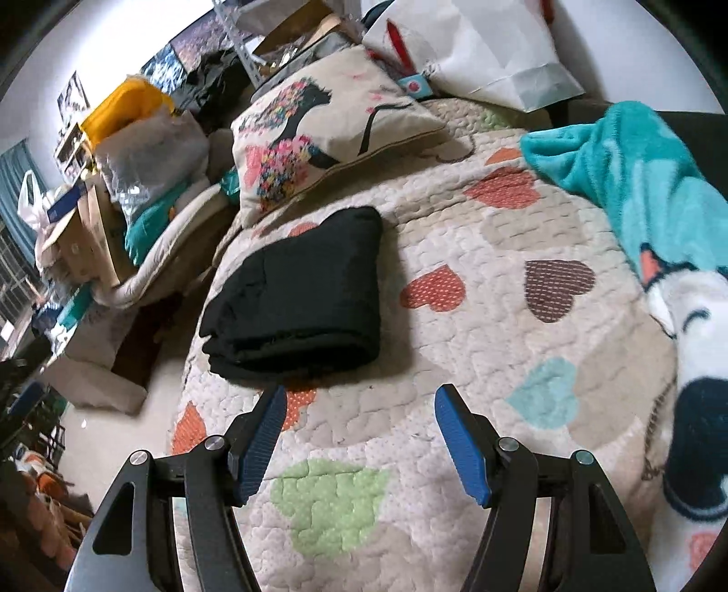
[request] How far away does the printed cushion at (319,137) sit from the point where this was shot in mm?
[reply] 383 millimetres
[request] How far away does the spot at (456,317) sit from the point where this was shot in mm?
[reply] 238 millimetres
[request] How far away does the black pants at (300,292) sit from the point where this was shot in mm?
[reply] 252 millimetres
